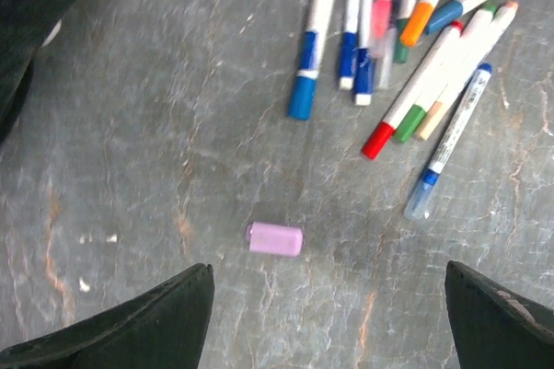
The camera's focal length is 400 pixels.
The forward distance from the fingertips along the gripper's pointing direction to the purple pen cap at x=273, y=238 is 10.6 cm.
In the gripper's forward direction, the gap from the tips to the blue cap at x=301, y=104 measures 18.0 cm.
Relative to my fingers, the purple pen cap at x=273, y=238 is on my left.
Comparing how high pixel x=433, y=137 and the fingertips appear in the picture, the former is higher.
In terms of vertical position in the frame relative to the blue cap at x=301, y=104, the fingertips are further down.
